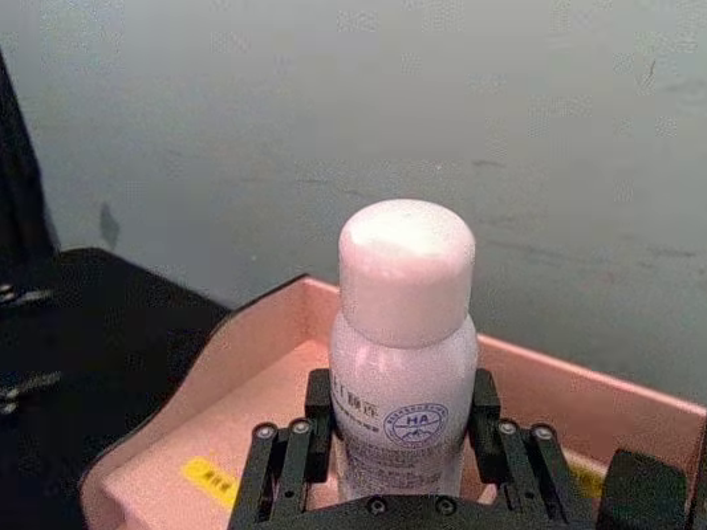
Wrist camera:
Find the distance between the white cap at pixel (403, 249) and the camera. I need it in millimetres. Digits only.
113

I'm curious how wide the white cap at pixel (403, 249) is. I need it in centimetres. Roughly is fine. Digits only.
3

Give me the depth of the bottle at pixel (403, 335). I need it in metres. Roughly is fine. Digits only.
0.12

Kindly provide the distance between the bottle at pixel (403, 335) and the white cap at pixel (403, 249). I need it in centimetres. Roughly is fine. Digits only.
2

